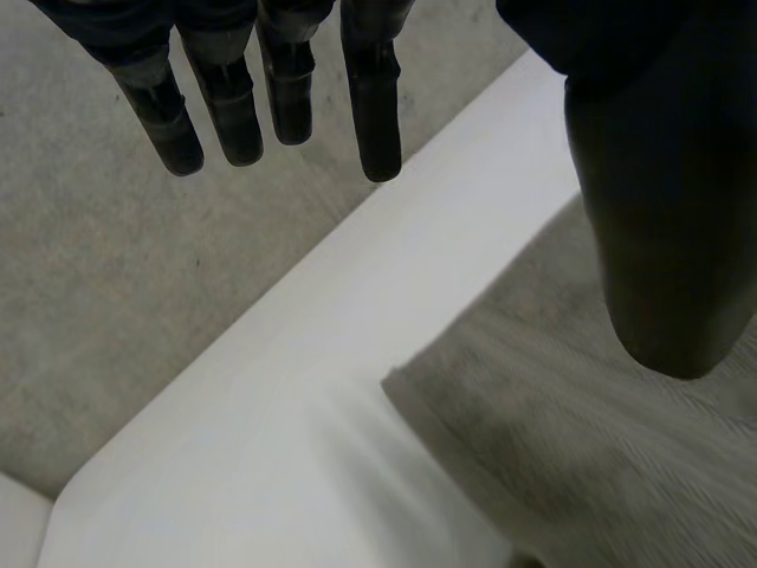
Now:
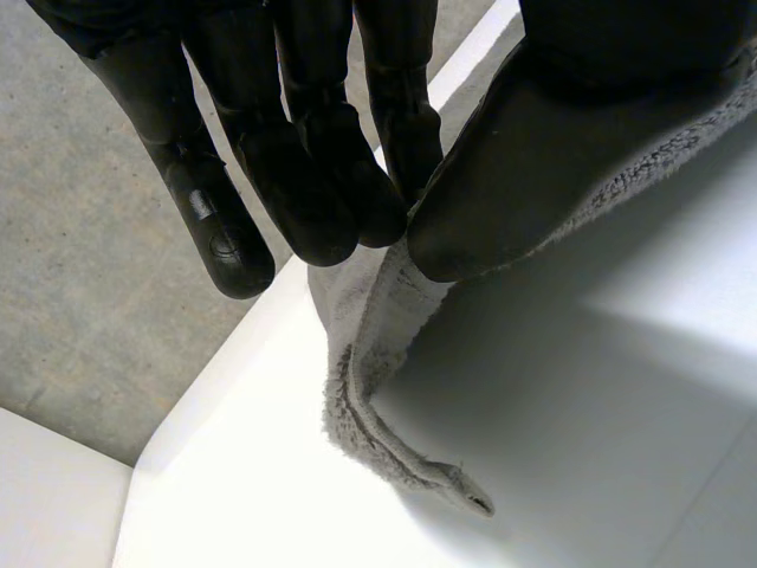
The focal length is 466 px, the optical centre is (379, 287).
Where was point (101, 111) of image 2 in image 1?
[86, 182]
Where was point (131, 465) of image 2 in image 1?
[53, 499]
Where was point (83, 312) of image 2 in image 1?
[33, 353]
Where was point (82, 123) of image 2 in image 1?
[67, 190]
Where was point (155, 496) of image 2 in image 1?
[80, 533]
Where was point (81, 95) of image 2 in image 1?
[71, 166]
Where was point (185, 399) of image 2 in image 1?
[116, 440]
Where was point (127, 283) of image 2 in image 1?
[80, 330]
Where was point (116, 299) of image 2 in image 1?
[67, 344]
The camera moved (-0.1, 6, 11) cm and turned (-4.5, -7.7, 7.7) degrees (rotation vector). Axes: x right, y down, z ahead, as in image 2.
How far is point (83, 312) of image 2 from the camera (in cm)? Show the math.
Match in image 1: (33, 353)
Lens distortion: small
Without the rotation = (33, 353) rotated by (4.5, 7.7, -7.7) degrees = (133, 350)
Parallax in x = 133 - 83 = 50 px
Pixels from centre = 133 - 379 = -246 px
Depth = (focal length * move right - pixels from centre * move ahead) / parallax = (466 * (-0.1) - (-246) * 11) / 50 = (-46.6 - (-2706)) / 50 = 2659.4 / 50 = 53.2 cm
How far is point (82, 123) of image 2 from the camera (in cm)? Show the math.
Match in image 1: (67, 190)
Lens distortion: small
Without the rotation = (67, 190) rotated by (4.5, 7.7, -7.7) degrees = (135, 197)
Parallax in y = 197 - 123 = 74 px
Pixels from centre = 197 - 287 = -90 px
Depth = (focal length * move down - pixels from centre * move ahead) / parallax = (466 * 6 - (-90) * 11) / 74 = (2796 - (-990)) / 74 = 3786 / 74 = 51.2 cm
